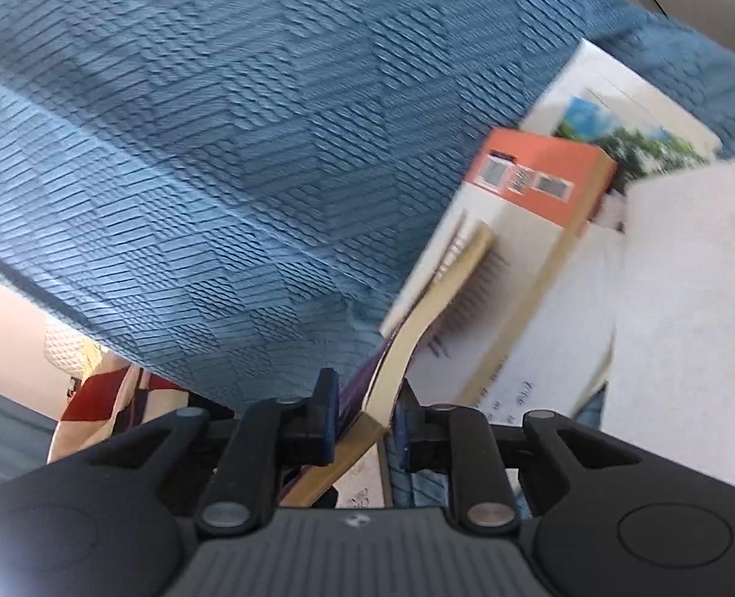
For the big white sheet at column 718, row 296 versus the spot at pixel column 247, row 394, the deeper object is the spot at pixel column 247, row 394.
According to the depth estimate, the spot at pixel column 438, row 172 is 37.9 centimetres from the camera.
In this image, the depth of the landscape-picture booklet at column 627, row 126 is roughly 24.3 centimetres.
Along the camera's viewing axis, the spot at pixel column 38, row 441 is 251.6 centimetres out.
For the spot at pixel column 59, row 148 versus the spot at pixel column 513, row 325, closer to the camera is the spot at pixel column 513, row 325.
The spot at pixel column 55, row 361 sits 213.7 centimetres from the camera.
